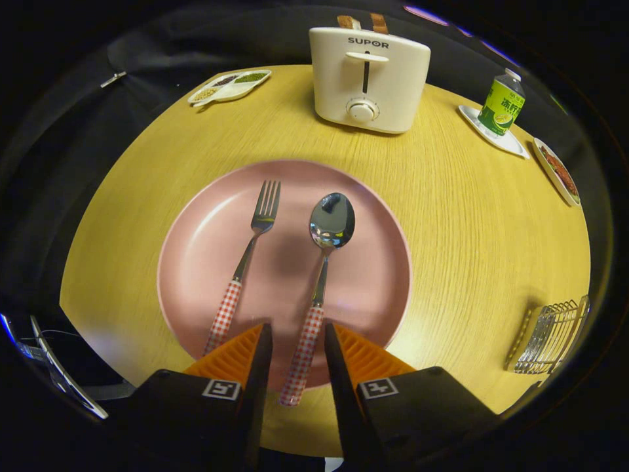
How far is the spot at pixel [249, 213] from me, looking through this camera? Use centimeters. 18.4 cm.
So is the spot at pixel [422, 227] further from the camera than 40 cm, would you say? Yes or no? No.
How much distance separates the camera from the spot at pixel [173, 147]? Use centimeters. 25.5 cm.
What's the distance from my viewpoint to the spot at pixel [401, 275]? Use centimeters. 14.6 cm.
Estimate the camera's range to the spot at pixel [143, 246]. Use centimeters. 18.6 cm.
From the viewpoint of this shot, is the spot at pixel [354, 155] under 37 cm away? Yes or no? Yes.
